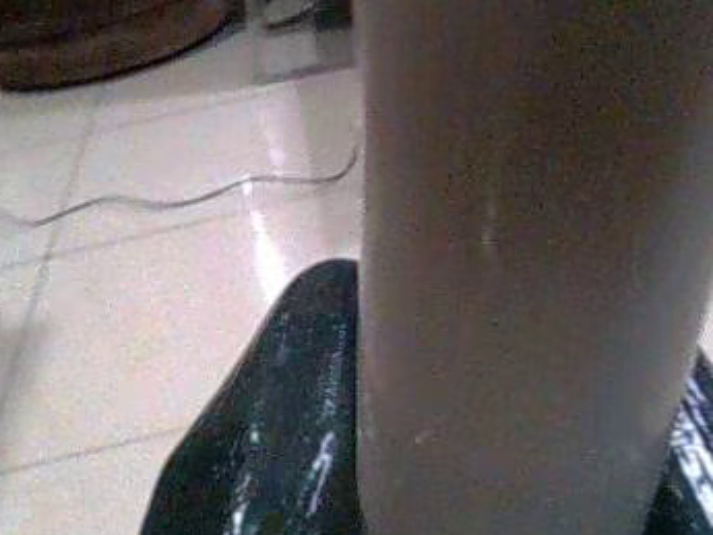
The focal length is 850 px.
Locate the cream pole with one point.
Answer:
[550, 131]

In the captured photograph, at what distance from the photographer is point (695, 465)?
6.0cm

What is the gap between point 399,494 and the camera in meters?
0.06

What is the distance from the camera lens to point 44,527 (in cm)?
100.4

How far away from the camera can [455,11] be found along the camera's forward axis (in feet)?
0.16

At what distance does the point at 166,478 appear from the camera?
0.08 m

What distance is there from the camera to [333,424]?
0.06 meters

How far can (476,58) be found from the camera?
0.05m

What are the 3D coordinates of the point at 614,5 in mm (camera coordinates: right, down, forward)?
(14, -14, 45)

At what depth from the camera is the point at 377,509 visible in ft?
0.20
